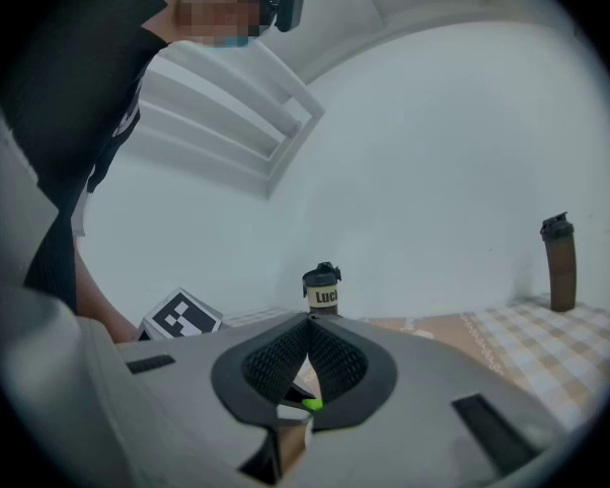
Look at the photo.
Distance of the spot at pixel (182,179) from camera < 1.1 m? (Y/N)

Y.

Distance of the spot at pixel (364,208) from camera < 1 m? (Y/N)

Y.

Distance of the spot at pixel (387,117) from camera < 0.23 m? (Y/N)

N.

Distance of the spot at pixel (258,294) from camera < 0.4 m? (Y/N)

N.

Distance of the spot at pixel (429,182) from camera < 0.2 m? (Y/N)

N.

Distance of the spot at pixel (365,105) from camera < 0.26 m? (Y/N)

N.

